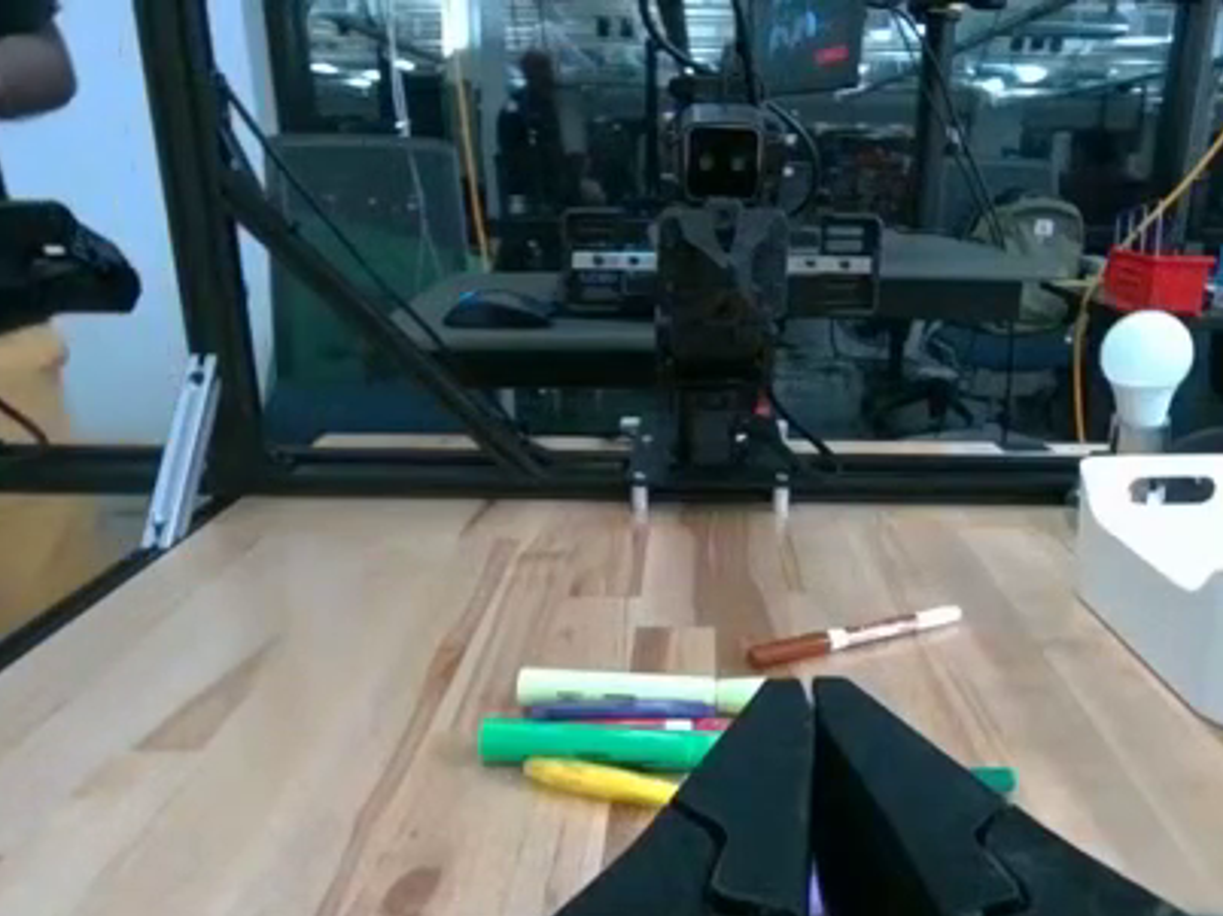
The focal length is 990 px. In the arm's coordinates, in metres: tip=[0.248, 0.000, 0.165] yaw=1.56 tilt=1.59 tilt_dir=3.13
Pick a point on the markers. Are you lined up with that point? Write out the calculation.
Markers: at (640, 744)
Spot straight below the gripper: below the image
Error right in the image ≈ -0.045 m
Error up in the image ≈ 0.266 m
Image right, in the arm's axes = (cos(yaw), sin(yaw)) = (cos(1.56), sin(1.56)) = (0.011, 1.000)
Image up, in the arm's axes = (-sin(yaw), cos(yaw)) = (-1.000, 0.011)
Move = error right · image right + error up · image up = -0.045 · (0.011, 1.000) + 0.266 · (-1.000, 0.011) = (-0.266, -0.042) m
New position = tip + move = (0.248, 0.000) + (-0.266, -0.042) = (-0.018, -0.042) m
Distance to move = √((-0.266)² + (-0.042)²) = 0.269 m
Lined up (within 0.02 m)? 0.269 ≥ 0.02, so no
